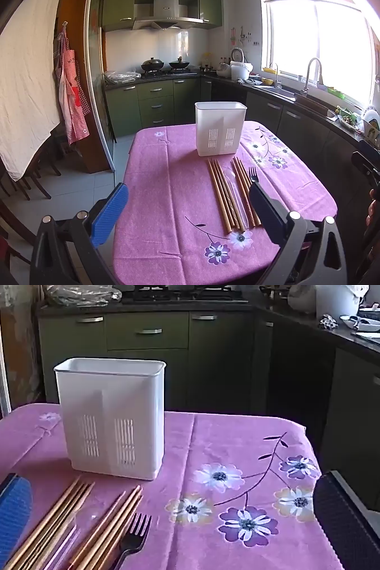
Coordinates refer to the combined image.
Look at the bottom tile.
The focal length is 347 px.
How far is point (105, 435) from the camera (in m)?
0.460
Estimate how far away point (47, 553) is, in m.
0.330
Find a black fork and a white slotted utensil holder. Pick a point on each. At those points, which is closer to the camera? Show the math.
Black fork: pixel (116, 565), depth: about 32.0 cm
White slotted utensil holder: pixel (112, 417), depth: about 44.7 cm
Comparison: 32.0 < 44.7
Closer: black fork
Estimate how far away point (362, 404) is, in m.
0.990
